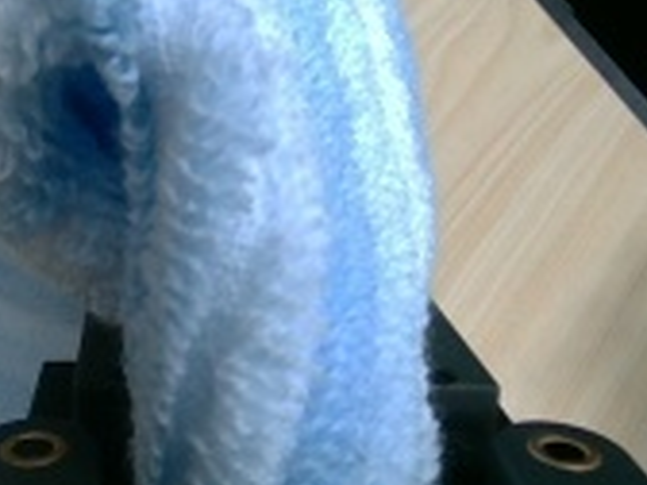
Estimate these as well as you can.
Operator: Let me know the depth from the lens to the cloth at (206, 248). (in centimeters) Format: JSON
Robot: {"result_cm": 6.7}
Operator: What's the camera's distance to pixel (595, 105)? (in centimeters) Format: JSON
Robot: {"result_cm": 38.7}
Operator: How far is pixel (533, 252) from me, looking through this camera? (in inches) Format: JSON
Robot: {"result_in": 13.1}
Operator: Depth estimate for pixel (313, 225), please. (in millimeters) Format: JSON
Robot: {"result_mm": 70}
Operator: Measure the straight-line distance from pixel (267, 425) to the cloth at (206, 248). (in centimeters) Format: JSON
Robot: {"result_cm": 1.5}
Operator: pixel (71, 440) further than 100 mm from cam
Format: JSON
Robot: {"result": false}
